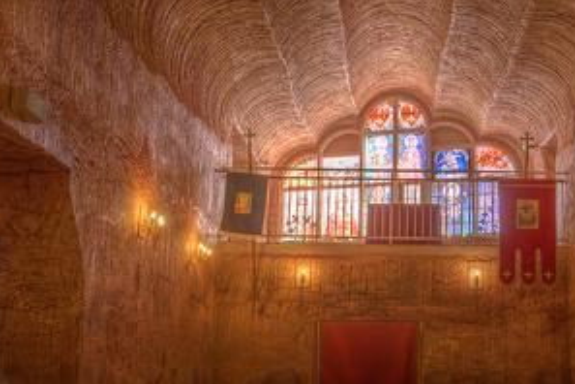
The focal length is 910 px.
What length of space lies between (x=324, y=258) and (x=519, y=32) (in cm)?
479

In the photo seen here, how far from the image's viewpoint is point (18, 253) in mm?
9138

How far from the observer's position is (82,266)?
9.01 metres

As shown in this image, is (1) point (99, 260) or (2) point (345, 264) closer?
(1) point (99, 260)

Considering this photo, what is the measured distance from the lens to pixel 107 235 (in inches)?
383

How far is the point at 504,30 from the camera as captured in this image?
14.1m

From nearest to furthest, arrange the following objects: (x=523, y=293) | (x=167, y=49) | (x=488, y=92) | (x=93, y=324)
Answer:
1. (x=93, y=324)
2. (x=167, y=49)
3. (x=523, y=293)
4. (x=488, y=92)

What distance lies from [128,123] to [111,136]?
2.10 ft

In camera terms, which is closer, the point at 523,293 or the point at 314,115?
the point at 523,293

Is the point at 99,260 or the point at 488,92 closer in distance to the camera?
the point at 99,260

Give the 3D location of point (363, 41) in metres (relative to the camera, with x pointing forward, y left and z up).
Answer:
(16.56, -1.38, 2.75)

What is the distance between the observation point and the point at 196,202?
13684 millimetres

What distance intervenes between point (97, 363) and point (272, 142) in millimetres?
10263

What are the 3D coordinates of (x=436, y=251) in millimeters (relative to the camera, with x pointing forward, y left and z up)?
(14821, -2446, -970)

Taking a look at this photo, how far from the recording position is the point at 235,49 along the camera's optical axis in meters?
13.8

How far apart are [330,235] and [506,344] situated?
11.2 feet

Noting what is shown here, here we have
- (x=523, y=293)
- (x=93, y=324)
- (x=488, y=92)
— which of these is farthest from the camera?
(x=488, y=92)

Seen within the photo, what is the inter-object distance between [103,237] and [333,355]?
4.42 m

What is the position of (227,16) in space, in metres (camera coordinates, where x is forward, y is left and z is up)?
(12.68, 0.82, 2.42)

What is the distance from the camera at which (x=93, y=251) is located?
9.30 meters

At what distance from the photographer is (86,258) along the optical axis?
908 cm

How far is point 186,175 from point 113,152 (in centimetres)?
323

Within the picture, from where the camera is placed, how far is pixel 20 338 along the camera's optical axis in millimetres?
9120
